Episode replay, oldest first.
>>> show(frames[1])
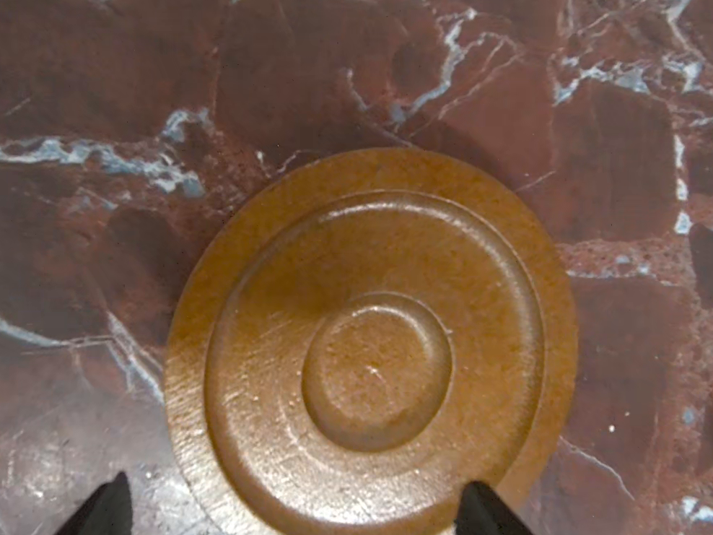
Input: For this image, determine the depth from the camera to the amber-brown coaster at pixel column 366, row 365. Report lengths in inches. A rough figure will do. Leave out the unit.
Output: 5
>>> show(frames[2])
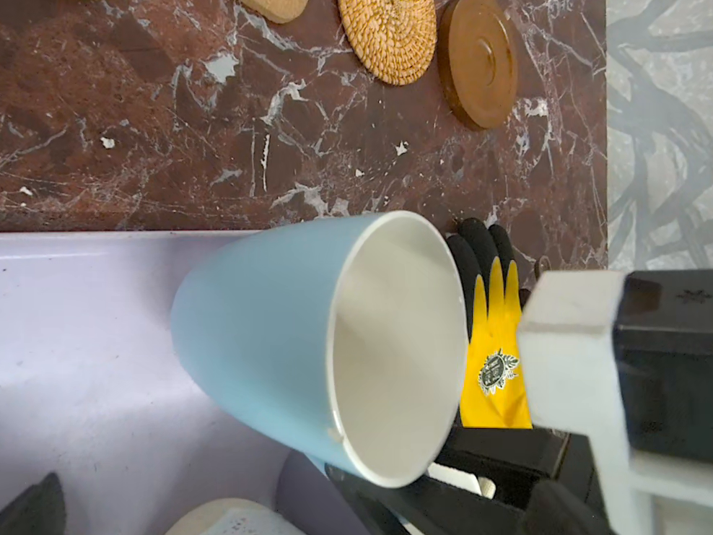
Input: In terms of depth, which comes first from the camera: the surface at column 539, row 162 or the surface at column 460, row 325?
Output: surface at column 460, row 325
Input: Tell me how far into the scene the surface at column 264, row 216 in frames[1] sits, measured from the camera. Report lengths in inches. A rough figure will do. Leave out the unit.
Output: 4
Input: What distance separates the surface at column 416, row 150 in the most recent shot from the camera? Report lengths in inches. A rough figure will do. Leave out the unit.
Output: 15
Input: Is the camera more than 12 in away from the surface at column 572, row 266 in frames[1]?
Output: No
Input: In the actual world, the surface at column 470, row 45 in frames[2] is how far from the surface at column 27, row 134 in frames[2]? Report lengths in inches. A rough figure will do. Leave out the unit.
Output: 14
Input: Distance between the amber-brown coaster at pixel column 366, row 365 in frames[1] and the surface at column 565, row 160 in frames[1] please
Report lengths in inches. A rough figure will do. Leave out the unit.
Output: 3
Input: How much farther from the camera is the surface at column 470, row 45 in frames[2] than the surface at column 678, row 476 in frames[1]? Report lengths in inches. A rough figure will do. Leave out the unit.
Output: 10
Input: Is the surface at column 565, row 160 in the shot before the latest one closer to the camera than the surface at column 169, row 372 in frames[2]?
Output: Yes
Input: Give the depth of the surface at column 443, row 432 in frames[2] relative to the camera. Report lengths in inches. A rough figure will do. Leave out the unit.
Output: 7
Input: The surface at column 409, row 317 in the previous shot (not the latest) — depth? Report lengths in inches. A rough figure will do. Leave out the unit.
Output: 5
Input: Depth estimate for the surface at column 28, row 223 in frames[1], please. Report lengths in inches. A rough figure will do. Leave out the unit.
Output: 4
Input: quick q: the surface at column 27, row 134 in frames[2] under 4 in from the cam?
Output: No
